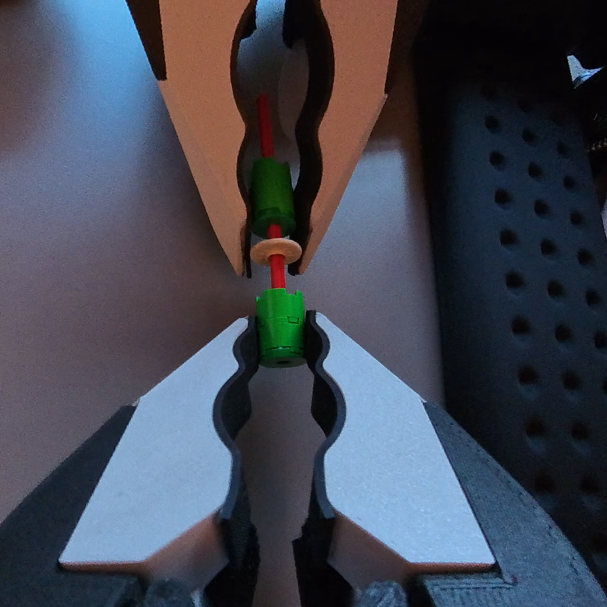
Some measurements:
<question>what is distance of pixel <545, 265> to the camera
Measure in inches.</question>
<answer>Roughly 8.0in from the viewpoint.</answer>
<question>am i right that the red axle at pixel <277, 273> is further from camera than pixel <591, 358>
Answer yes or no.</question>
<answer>no</answer>
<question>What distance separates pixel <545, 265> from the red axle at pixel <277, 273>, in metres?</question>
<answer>Roughly 0.135m in a straight line.</answer>
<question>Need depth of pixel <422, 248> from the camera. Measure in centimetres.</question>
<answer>Its depth is about 21.1cm.</answer>
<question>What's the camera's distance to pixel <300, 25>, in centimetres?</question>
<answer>The camera is 14.7cm from pixel <300, 25>.</answer>
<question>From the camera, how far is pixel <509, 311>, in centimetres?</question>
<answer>18.6cm.</answer>
